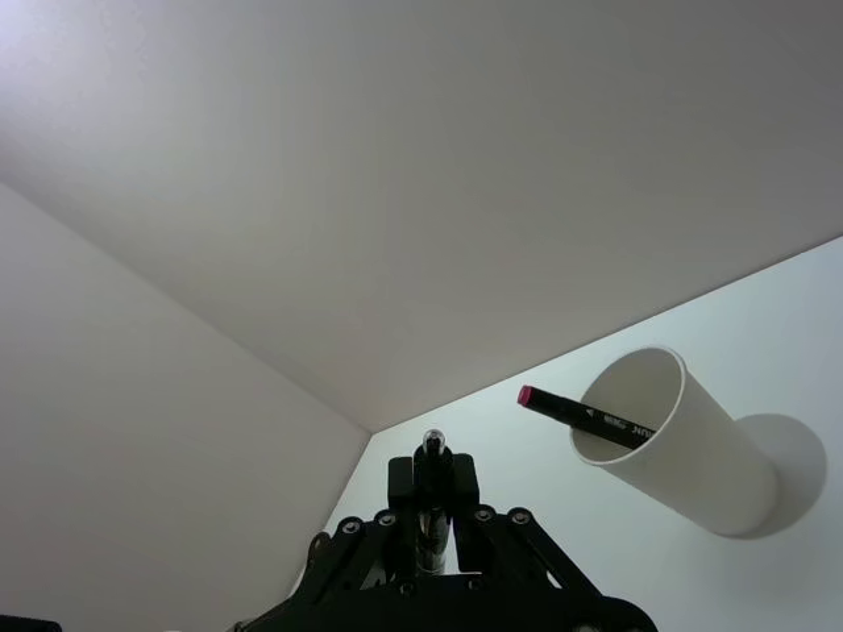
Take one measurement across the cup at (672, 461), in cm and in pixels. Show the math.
Physical span ≈ 7.1 cm
Edge pixels: (652, 499), (709, 395)
Apparent span = √((709 − 652)² + (499 − 395)²) = 119 px
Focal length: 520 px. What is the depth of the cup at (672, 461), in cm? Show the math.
Distance = focal length × physical span ÷ apparent span = 520 × 7.1 ÷ 119 = 31.0 cm
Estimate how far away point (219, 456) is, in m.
0.903
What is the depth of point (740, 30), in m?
0.342
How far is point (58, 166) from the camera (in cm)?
78.5
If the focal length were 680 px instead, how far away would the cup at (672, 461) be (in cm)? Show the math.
Distance = focal length × physical span ÷ apparent span = 680 × 7.1 ÷ 119 = 40.6 cm
